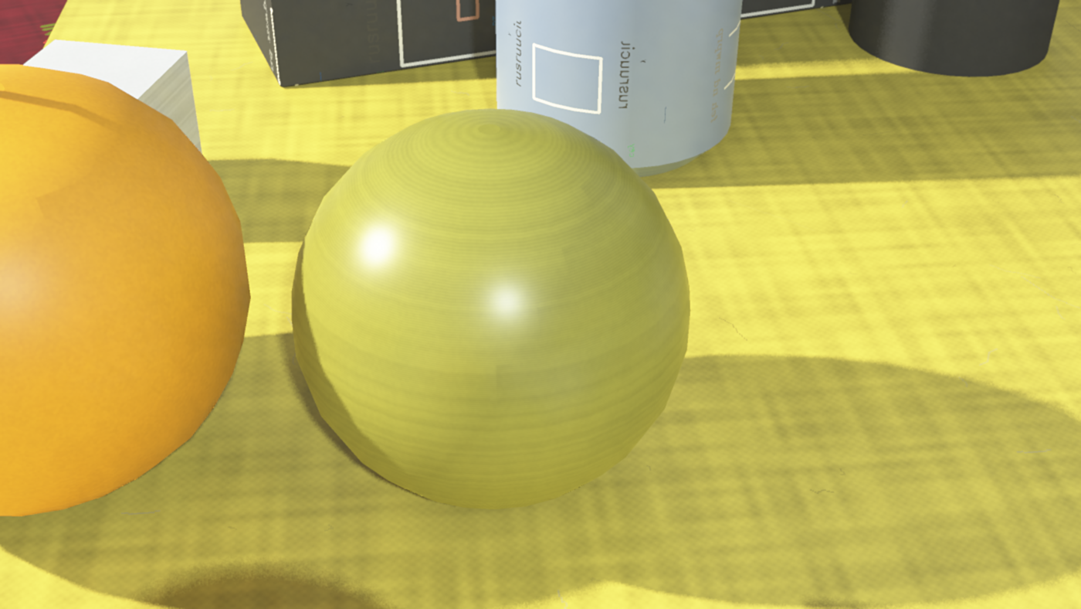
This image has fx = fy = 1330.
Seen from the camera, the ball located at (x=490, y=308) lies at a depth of eight inches.
